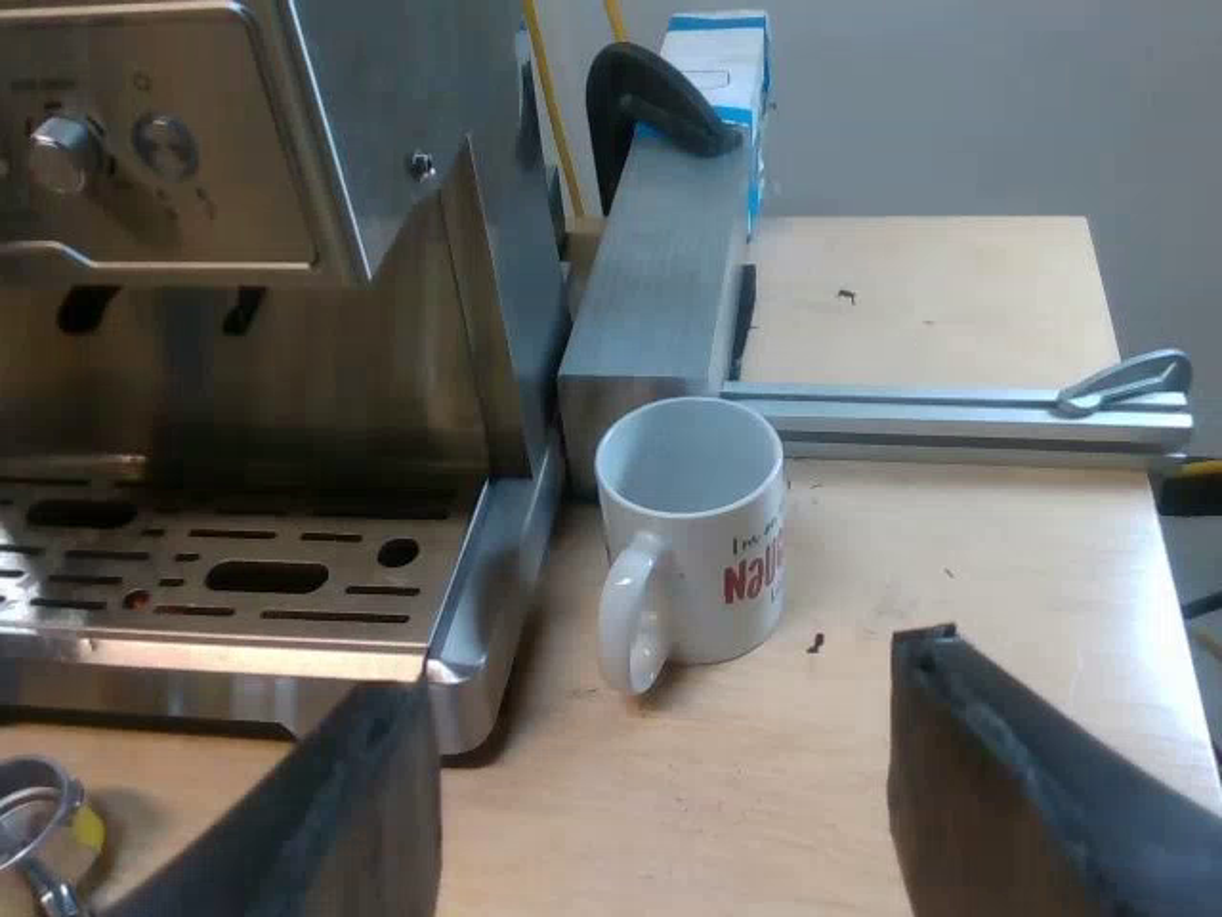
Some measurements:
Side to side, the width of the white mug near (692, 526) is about 8 cm.
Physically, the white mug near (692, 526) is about 12 cm in length.
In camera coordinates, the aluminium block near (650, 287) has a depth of 64 cm.
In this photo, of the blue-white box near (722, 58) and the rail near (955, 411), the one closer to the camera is the rail.
